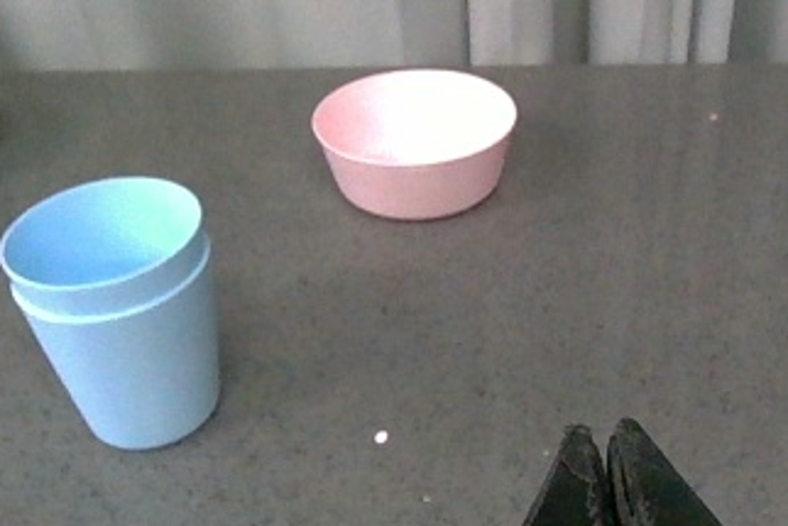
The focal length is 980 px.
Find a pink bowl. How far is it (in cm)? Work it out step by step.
Location: (414, 143)
Endpoints: (321, 144), (507, 144)
Span in pixels = 507 - 321 = 186 px
True span ≈ 11.2 cm
Distance = focal length · true span / span in pixels = 980 · 11.2 / 186 = 59.0 cm
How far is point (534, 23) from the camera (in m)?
0.737
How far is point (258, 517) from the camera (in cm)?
38.3
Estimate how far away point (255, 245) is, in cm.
54.4
